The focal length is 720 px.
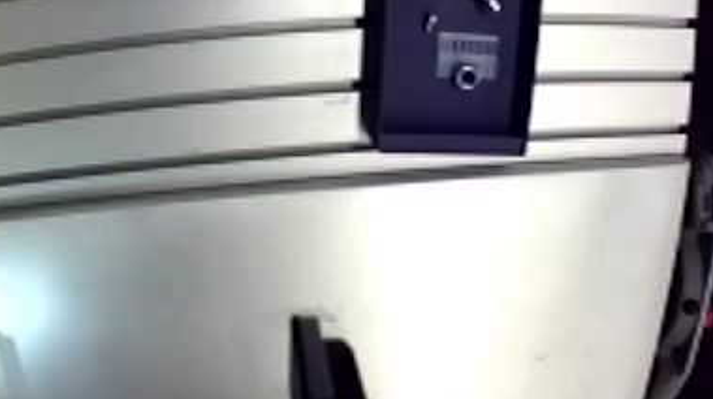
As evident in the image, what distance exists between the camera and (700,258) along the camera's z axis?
669 mm

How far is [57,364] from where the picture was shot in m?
0.59

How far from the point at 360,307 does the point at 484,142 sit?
0.590 ft

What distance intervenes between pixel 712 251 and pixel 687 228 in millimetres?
36

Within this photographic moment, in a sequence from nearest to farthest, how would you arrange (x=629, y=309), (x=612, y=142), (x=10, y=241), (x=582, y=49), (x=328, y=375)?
(x=328, y=375) → (x=10, y=241) → (x=582, y=49) → (x=612, y=142) → (x=629, y=309)

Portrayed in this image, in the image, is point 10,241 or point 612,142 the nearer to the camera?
point 10,241

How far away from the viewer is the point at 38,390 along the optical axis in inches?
23.65

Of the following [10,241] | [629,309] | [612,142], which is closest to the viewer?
[10,241]

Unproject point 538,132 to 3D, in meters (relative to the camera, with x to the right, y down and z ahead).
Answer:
(0.158, -0.058, 0.609)

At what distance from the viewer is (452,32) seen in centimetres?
55.6

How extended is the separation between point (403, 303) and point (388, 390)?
0.305 feet

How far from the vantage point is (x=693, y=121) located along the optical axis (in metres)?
1.71

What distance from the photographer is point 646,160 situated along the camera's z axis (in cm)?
63.4

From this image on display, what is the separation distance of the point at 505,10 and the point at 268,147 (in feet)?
0.72

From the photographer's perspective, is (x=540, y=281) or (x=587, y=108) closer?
(x=587, y=108)

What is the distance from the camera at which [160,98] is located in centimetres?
54.5

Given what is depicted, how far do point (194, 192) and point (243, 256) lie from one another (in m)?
0.07

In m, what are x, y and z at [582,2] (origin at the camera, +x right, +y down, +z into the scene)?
(0.193, -0.165, 0.572)

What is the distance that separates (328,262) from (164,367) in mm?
176

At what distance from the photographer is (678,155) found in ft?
2.11

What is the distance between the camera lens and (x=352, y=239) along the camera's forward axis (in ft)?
1.97

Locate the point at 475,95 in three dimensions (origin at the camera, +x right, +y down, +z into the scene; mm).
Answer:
(97, -84, 578)

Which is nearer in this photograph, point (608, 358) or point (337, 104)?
point (337, 104)
